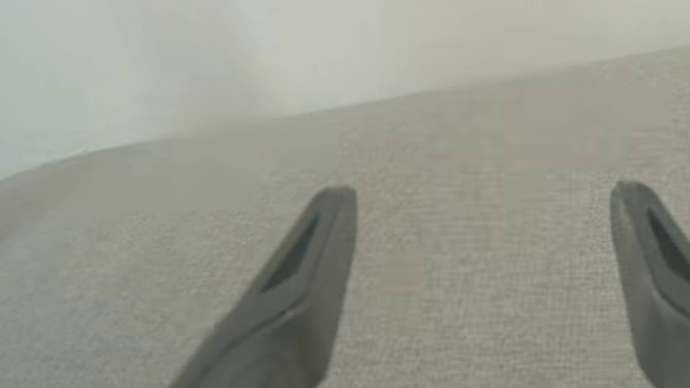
<question>the depth at the surface at (1, 29)? A rough figure will do. Tell me briefly.</question>
<answer>Somewhere near 835 mm.</answer>
<question>Estimate how far the surface at (219, 172) lies from the surface at (487, 362) in the physical scene. A rough figure will do. Tell me briefly.</question>
<answer>roughly 286 mm</answer>
<question>Next: the surface at (573, 356) or the surface at (322, 89), which is closer to the camera? Answer in a sentence.</question>
<answer>It's the surface at (573, 356).</answer>
<question>Let me know the depth of the surface at (322, 99). A rough figure will do. Tell me briefly.</question>
<answer>Depth: 707 mm.</answer>
<question>What distance separates the surface at (573, 356) from the surface at (322, 99)? A rough figure will do. Tell me briefly.</question>
<answer>Somewhere around 535 mm.</answer>
